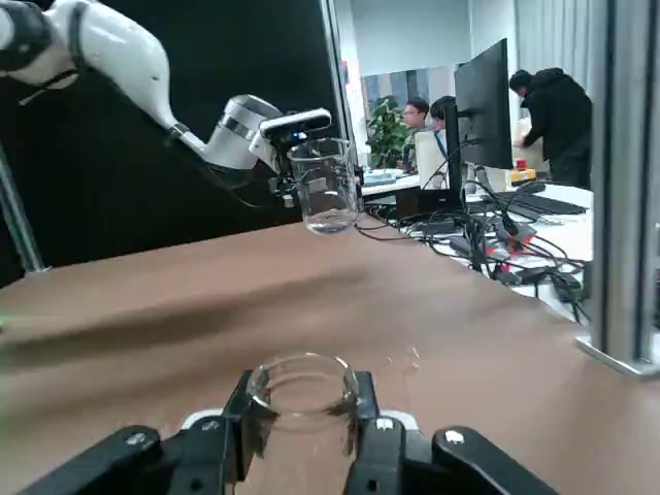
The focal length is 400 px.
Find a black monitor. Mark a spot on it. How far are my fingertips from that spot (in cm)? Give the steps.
Where the fingertips would meet: at (309, 389), depth ≈ 15.6 cm
Black monitor: at (482, 79), depth ≈ 112.0 cm
Ahead = object depth - fingertip depth = 112.0 - 15.6 = 96.4 cm
Right of the fingertips ≈ 43.4 cm
Down from the fingertips ≈ -53.3 cm
Distance = sqrt(ahead^2 + right^2 + down^2) = sqrt(96.4^2 + 43.4^2 + (-53.3)^2) = 118.4 cm
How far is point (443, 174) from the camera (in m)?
1.604
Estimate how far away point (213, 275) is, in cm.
98.1
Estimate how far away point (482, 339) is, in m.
0.499
